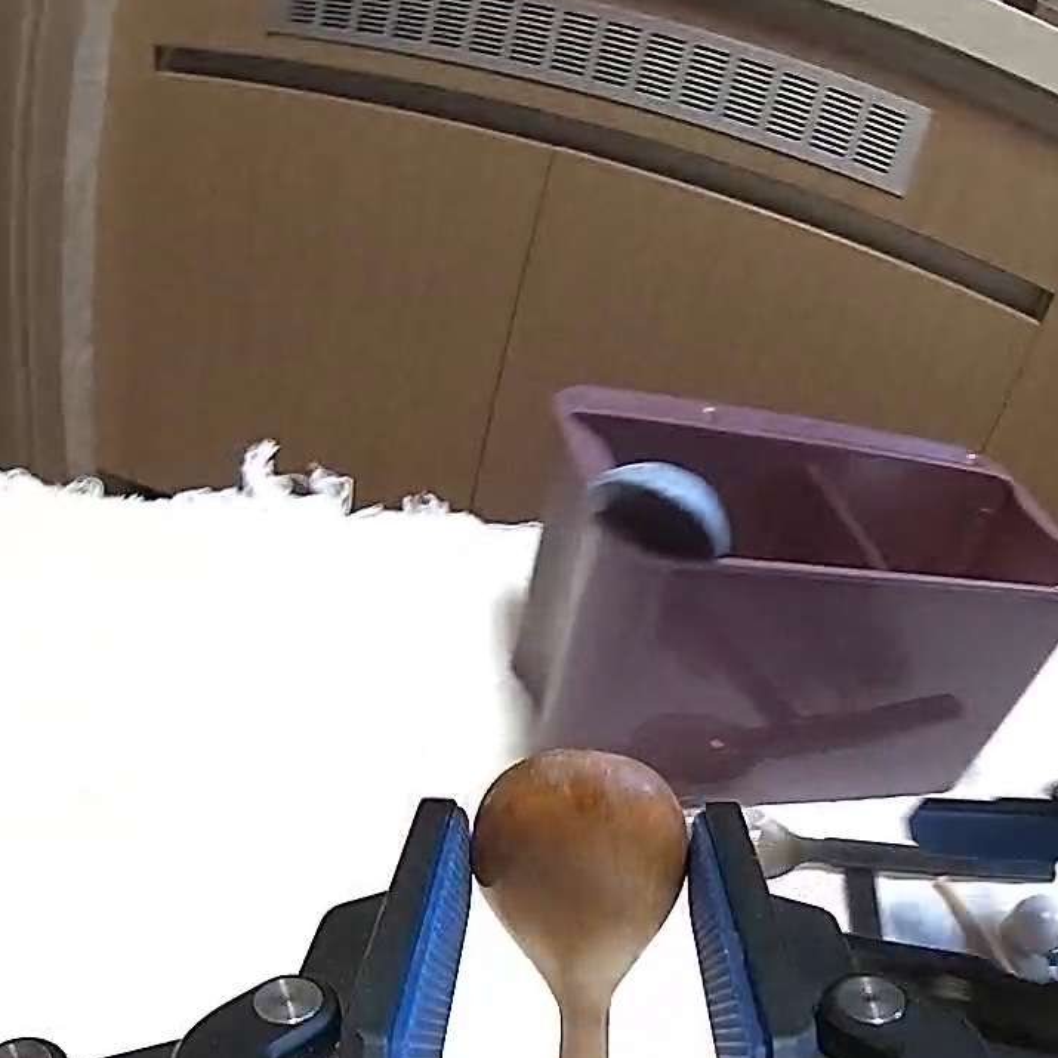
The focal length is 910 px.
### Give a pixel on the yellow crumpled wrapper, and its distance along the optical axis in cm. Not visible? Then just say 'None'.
None

